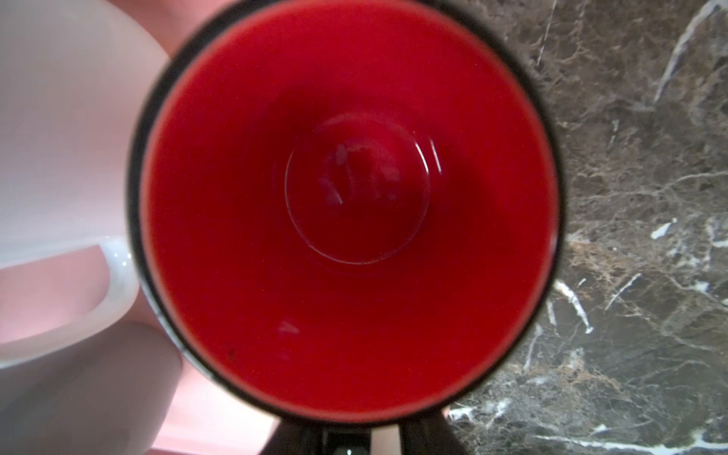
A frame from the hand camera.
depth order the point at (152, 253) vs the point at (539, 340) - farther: point at (539, 340)
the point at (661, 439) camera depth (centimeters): 18.8
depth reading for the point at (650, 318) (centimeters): 16.1
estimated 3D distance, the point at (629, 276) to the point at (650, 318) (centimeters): 3.4
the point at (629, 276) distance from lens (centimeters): 15.4
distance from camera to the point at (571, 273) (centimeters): 15.3
